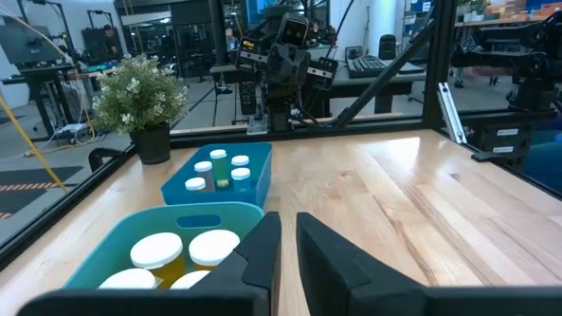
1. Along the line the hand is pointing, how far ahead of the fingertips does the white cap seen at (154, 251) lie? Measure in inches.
5.1 inches
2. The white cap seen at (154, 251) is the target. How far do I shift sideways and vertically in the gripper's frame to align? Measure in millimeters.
left 103 millimeters / down 100 millimeters
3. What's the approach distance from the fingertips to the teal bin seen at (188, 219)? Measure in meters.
0.194 meters
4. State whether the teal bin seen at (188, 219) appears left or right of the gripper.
left
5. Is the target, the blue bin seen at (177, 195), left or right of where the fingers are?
left
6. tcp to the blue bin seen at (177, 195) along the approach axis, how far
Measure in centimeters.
25.3 centimeters
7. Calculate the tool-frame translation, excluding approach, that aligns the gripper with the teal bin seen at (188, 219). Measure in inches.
left 3.5 inches / down 4.0 inches
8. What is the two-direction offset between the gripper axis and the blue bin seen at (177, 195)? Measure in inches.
left 4.5 inches / down 4.0 inches
